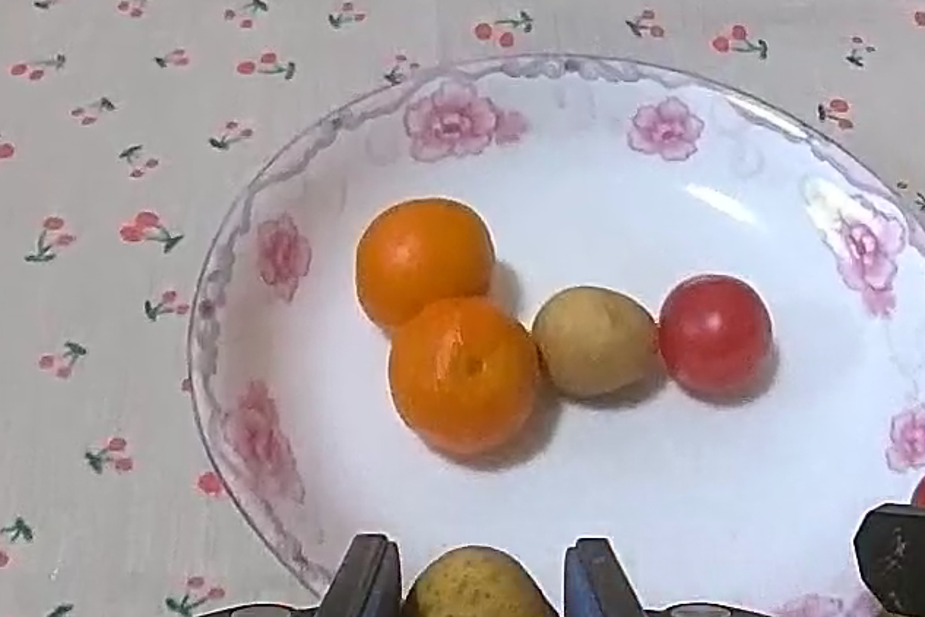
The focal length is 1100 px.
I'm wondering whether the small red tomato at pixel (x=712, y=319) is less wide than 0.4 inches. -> Nope
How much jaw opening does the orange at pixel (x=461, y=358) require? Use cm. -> 3.5 centimetres
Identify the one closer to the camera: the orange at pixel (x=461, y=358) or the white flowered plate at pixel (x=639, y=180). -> The orange
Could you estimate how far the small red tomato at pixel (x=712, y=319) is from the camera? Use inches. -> 10.1 inches
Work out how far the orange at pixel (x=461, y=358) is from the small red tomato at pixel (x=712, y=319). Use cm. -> 6.2 centimetres
